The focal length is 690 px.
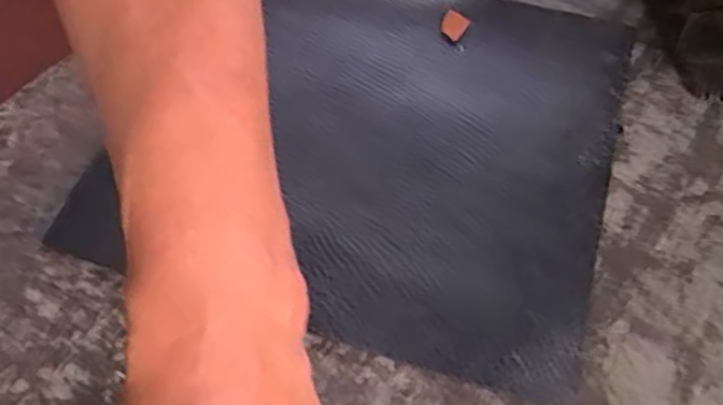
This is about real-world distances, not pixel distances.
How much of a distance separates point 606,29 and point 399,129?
0.128 metres

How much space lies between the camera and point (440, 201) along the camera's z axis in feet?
1.001

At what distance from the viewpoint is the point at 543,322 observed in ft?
0.897

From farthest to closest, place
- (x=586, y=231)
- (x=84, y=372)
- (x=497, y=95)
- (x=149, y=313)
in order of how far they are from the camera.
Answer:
1. (x=497, y=95)
2. (x=586, y=231)
3. (x=84, y=372)
4. (x=149, y=313)

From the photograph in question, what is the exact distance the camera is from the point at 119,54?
20.7 centimetres

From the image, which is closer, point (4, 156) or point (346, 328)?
point (346, 328)

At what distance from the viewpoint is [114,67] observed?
0.207 meters

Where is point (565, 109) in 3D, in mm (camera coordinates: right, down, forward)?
(99, -45, 331)

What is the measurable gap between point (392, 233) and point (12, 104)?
0.653 feet

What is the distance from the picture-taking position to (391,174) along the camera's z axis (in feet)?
1.025

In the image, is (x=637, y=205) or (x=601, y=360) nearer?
(x=601, y=360)

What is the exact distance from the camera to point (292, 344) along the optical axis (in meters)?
0.203

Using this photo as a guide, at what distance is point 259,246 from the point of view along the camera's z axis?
200 mm

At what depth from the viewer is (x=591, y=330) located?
0.274m

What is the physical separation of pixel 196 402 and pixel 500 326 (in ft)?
0.450

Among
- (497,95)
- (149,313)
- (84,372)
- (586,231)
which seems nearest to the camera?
(149,313)

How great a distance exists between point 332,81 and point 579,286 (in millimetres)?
154

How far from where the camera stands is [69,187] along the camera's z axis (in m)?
0.311

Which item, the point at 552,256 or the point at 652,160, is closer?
the point at 552,256

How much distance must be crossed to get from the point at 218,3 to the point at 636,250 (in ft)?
0.654

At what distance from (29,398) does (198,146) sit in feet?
0.447

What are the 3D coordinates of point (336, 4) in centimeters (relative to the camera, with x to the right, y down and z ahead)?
(-1.4, -10.8, 37.1)

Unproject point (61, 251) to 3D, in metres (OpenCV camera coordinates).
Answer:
(-0.128, 0.021, 0.295)
